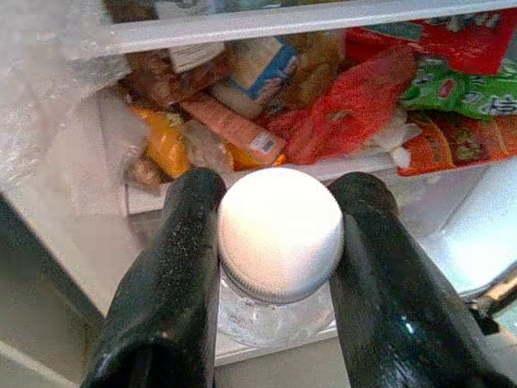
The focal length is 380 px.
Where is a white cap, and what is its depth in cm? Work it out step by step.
Pixel: (280, 230)
Endpoints: (281, 168), (281, 303)
Span in the image = 303 - 168 = 135 px
Actual span ≈ 3.0 cm
Distance = focal length * actual span / span in the image = 380 * 3.0 / 135 = 8.4 cm
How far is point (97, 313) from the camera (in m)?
0.407
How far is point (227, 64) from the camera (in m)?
0.472
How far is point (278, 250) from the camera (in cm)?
7.8
